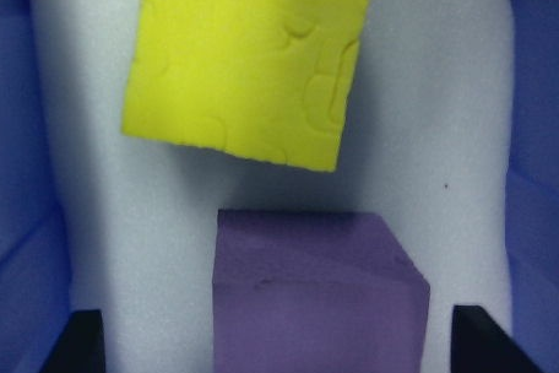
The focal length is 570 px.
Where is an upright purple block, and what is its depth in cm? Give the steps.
Location: (316, 313)
Endpoints: (213, 311), (427, 311)
Span in pixels = 427 - 213 = 214 px
Physical span: about 5.9 cm
Depth = focal length * physical span / span in pixels = 570 * 5.9 / 214 = 15.7 cm
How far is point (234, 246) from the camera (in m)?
0.184
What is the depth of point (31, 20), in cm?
20.6
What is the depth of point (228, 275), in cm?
16.2
